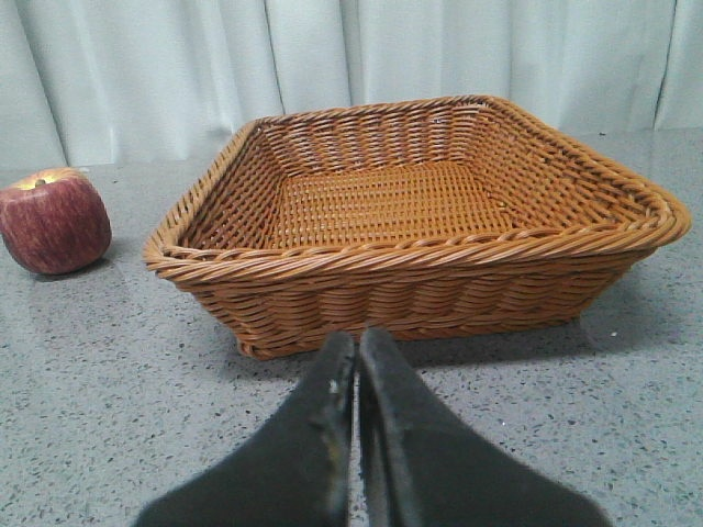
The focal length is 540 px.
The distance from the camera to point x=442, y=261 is 216 millimetres.
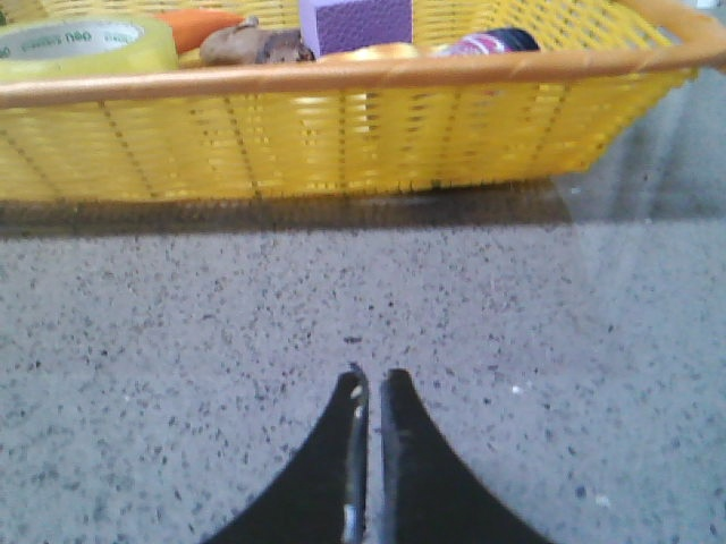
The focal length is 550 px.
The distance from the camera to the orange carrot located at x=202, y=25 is 399 millimetres.
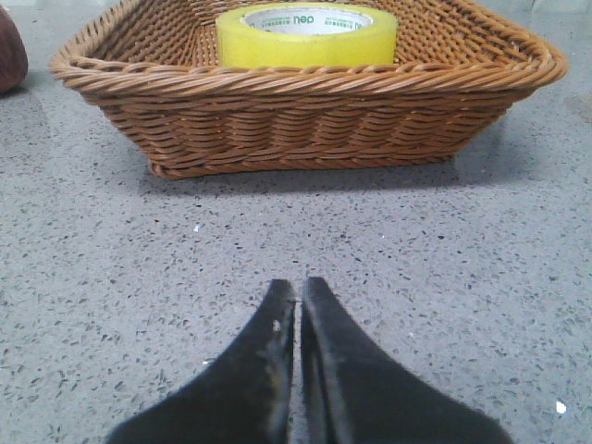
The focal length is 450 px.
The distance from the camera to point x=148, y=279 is 187 millimetres.
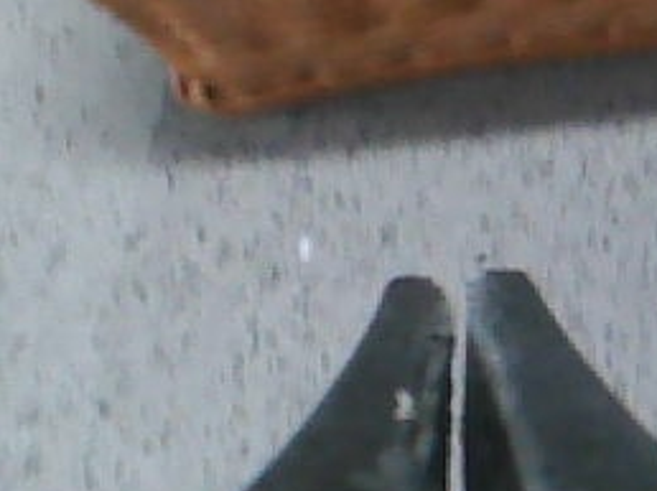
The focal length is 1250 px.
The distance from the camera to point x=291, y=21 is 236 millimetres.
